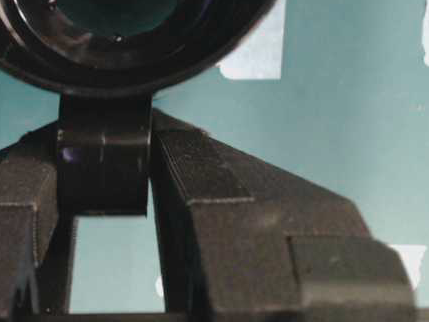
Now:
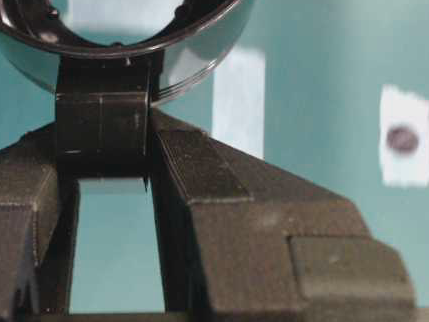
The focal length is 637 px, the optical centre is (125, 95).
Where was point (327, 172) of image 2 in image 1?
[359, 53]
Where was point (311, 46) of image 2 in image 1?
out of view
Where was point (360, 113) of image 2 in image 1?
out of view
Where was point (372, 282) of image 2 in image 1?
on the gripper
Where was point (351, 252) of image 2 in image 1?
on the gripper
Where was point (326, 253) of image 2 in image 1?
on the gripper
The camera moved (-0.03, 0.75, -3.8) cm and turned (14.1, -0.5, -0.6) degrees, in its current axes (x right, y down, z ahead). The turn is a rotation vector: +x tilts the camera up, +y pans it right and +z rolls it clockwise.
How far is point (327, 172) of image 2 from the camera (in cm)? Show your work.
Same point in image 1: (359, 53)
Lens distortion: small
Corrected for the turn = (359, 53) rotated by (-14.1, 0.5, 0.6) degrees = (368, 214)
Parallax in y = 214 - 172 = 42 px
Pixels from centre = 214 - 95 = 119 px
Depth = (focal length * move down - pixels from centre * move ahead) / parallax = (637 * 0.75 - 119 * (-3.8)) / 42 = (477.75 - (-452.2)) / 42 = 929.95 / 42 = 22.1 cm
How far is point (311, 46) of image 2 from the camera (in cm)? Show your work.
Same point in image 1: out of view, so can't triangulate
Depth by eye: about 22.6 cm
